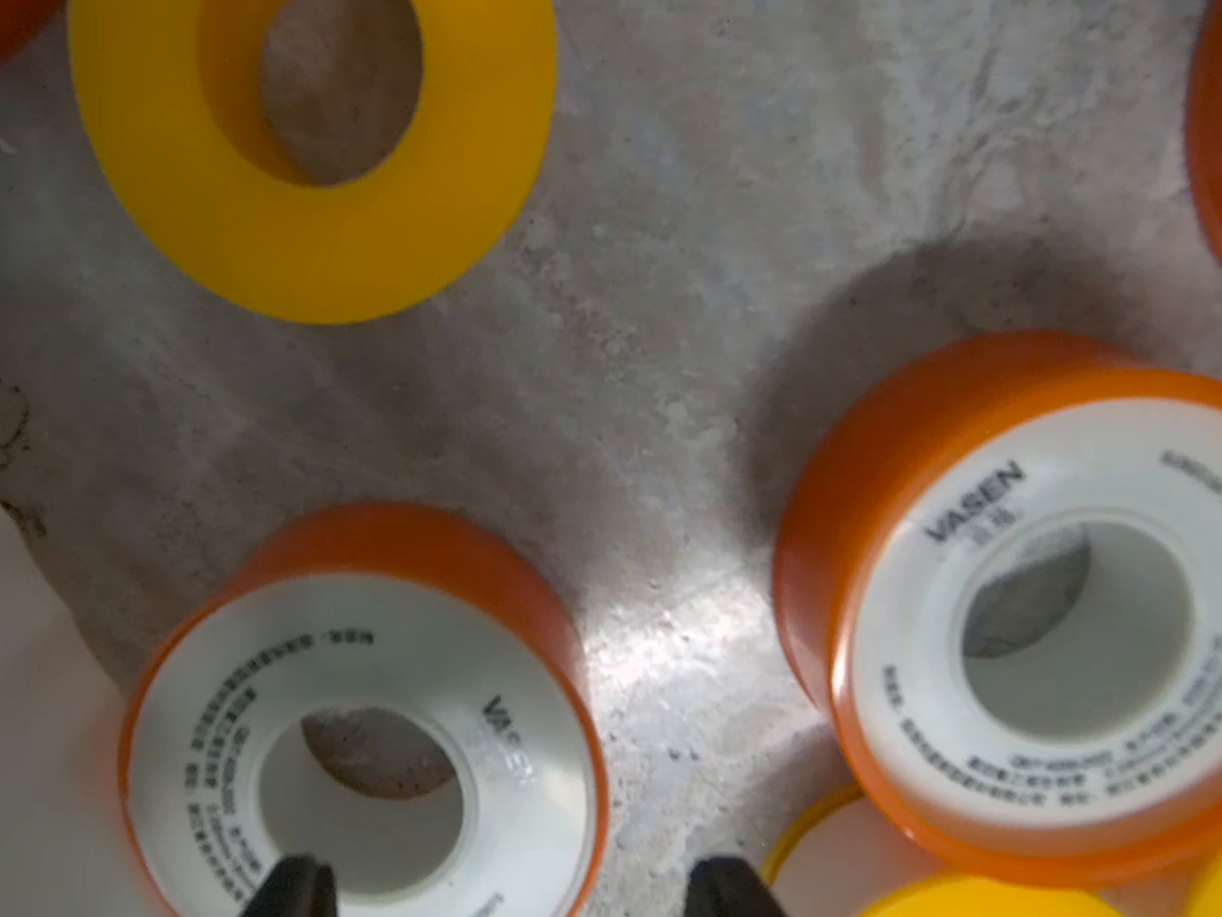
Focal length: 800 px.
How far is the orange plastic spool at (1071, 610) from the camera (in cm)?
10.7
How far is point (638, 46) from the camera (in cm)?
11.7
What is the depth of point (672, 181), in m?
0.12
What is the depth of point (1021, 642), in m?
0.13
